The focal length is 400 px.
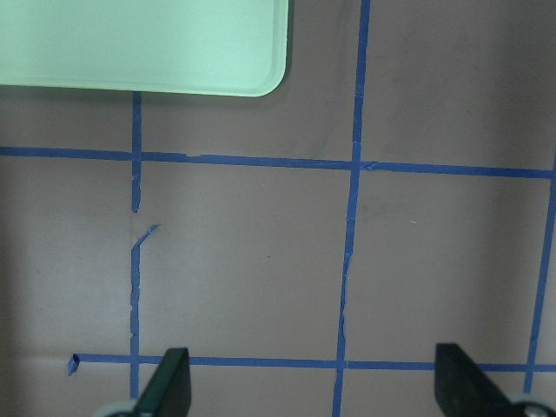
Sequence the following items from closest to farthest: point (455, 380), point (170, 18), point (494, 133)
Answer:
point (455, 380) < point (170, 18) < point (494, 133)

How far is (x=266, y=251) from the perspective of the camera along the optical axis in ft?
1.514

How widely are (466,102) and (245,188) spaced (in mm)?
266

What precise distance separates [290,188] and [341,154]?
6.9 cm

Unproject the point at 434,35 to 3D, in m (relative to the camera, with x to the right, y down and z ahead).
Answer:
(0.171, -0.192, 0.442)

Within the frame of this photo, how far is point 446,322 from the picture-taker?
18.92 inches

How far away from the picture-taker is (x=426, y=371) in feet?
1.595

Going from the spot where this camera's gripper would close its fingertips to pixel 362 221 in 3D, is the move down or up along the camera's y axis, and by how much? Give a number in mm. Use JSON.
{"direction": "up", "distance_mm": 45}

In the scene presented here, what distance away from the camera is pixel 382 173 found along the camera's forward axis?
0.457 m

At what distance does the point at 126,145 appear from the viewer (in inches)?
17.39

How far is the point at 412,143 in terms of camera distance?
455 millimetres

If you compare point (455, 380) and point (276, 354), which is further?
point (276, 354)

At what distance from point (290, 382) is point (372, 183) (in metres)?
0.254

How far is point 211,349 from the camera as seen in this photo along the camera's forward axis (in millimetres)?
471

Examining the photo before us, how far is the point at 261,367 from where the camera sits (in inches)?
18.77

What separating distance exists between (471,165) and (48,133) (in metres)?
0.472

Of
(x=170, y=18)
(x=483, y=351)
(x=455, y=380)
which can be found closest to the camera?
(x=455, y=380)

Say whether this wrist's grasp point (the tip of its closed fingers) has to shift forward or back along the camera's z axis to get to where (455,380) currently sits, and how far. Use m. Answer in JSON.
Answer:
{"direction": "back", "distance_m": 0.032}

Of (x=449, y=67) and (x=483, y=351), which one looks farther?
(x=483, y=351)

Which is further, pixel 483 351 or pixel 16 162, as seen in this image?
pixel 483 351

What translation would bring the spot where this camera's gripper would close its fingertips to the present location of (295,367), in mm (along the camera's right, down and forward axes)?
(8, 129, 318)

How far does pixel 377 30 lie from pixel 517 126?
0.632 ft

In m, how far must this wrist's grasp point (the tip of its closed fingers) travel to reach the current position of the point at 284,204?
0.303

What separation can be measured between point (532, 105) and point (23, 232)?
1.937 ft

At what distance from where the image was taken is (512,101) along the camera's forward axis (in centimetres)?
45.4

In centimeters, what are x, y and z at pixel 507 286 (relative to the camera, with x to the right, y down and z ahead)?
(27.2, 9.1, 47.9)

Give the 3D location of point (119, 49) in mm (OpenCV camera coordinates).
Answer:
(-169, -170, 426)
